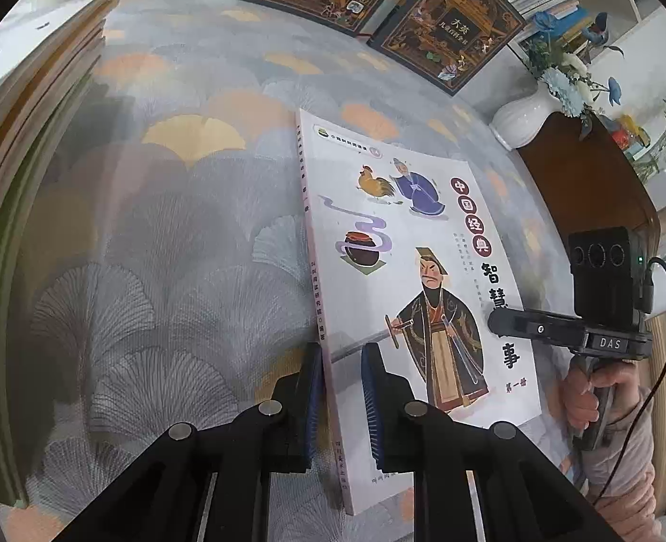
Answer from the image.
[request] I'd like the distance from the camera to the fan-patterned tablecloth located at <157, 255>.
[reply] Maybe 10.2cm.
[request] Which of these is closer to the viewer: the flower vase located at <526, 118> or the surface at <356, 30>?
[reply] It's the surface at <356, 30>.
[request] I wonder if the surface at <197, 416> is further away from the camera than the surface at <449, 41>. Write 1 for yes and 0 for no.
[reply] 0
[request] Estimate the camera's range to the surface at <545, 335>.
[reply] Somewhere near 15.9cm.
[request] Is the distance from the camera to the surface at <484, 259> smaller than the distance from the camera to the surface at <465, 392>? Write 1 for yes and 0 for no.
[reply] 0
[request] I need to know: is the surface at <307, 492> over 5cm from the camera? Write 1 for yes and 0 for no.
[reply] 1
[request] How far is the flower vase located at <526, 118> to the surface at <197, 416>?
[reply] Close to 66.3cm.
